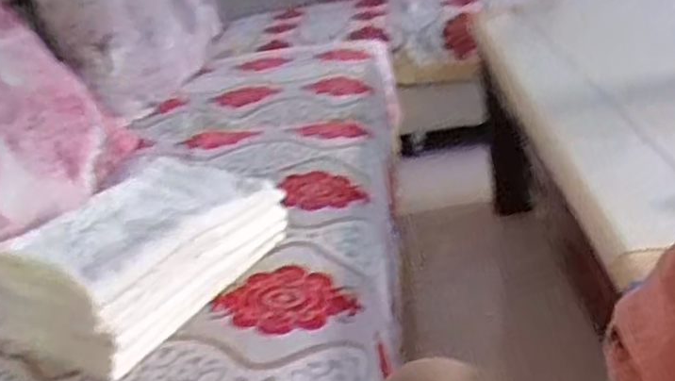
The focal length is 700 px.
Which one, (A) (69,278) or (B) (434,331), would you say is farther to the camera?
(B) (434,331)

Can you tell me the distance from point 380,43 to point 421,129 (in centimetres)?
31.8

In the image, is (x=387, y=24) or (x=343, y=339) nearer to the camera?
(x=343, y=339)

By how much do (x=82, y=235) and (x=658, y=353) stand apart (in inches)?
24.53

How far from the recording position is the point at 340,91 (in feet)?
5.324

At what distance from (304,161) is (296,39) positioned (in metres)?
0.946

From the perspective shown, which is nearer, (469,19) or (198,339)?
(198,339)

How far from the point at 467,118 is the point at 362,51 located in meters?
0.500

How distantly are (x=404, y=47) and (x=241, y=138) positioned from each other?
97.0 centimetres

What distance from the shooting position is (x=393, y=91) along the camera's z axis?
213.3 centimetres

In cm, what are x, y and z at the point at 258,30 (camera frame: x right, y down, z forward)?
(-25.3, -51.3, 224.3)

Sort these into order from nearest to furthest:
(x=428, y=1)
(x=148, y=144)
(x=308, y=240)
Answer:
1. (x=308, y=240)
2. (x=148, y=144)
3. (x=428, y=1)

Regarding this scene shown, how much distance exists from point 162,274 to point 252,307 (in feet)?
0.401

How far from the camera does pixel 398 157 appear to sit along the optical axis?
222.3 centimetres

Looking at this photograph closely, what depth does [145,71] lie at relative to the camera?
1.518m

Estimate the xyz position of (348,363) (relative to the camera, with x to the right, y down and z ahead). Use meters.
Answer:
(0.011, 0.178, 0.712)

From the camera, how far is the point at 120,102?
1.511m

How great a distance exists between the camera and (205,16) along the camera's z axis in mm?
1874

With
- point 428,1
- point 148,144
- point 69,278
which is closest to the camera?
point 69,278

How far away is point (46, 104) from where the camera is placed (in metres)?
1.070

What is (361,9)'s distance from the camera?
91.05 inches

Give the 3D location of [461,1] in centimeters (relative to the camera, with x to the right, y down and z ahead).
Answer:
(40.0, -61.1, 228.5)

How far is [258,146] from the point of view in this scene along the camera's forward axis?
52.12 inches
